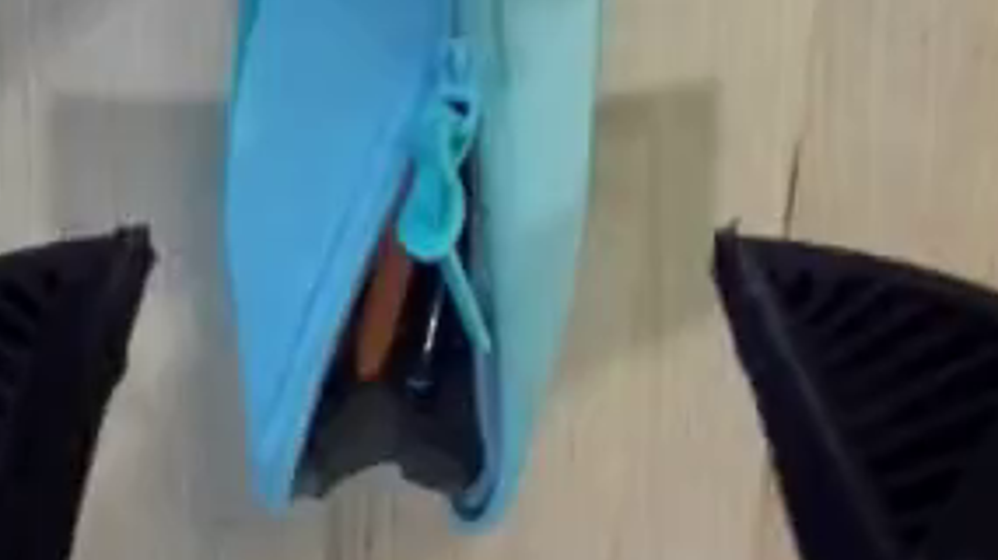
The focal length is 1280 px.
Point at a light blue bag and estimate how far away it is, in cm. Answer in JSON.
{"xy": [418, 64], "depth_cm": 26.3}
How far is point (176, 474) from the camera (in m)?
0.39
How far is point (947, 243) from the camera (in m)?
0.39
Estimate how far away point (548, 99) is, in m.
0.29
